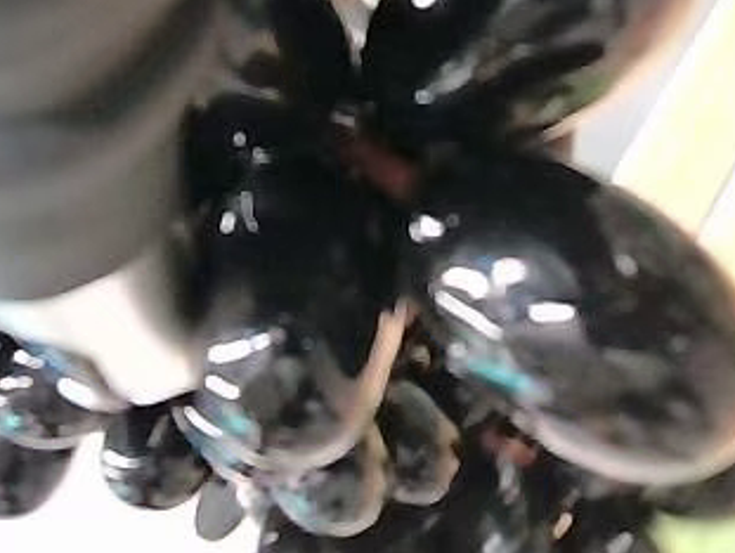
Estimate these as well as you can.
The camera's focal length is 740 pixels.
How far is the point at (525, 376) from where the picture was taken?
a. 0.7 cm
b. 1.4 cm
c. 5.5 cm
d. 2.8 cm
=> c. 5.5 cm
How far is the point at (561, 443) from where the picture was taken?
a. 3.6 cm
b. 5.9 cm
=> b. 5.9 cm
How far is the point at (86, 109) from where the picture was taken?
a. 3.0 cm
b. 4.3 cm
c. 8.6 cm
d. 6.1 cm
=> b. 4.3 cm
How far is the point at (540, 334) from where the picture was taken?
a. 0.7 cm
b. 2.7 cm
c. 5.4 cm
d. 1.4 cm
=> c. 5.4 cm
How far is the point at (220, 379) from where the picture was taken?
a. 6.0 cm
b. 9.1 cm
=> a. 6.0 cm
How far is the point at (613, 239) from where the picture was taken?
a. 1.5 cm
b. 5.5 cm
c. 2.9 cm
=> b. 5.5 cm
